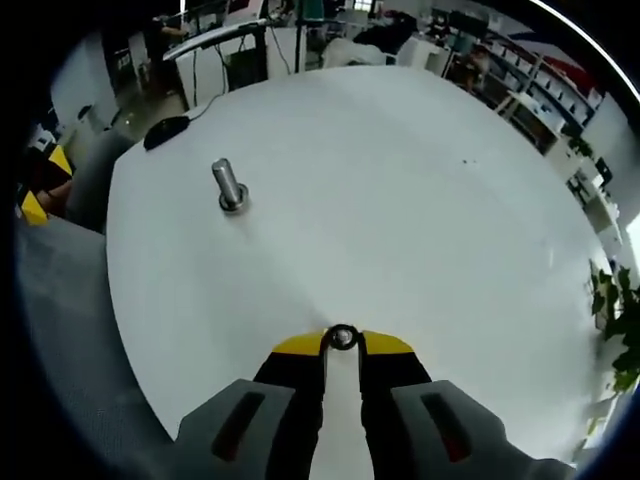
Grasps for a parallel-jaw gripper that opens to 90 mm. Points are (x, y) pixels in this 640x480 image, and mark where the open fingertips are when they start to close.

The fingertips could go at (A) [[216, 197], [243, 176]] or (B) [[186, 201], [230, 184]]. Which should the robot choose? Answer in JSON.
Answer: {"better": "A", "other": "finger_hits_object"}

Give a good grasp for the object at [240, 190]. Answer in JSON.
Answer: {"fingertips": [[211, 194], [245, 177]]}

